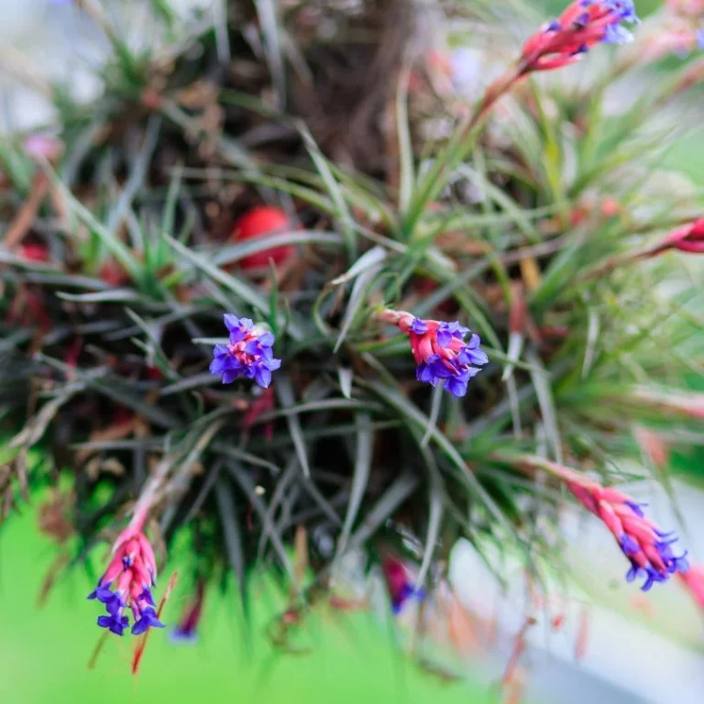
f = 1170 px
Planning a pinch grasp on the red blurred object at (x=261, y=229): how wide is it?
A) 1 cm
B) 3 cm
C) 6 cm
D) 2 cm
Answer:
B
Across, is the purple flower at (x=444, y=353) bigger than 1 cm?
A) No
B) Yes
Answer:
B
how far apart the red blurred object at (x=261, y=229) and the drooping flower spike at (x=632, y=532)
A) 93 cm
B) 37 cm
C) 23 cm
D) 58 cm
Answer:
C
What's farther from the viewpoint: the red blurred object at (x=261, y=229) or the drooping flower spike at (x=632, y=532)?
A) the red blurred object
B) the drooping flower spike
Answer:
A
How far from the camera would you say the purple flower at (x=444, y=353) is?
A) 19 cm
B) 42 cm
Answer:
B
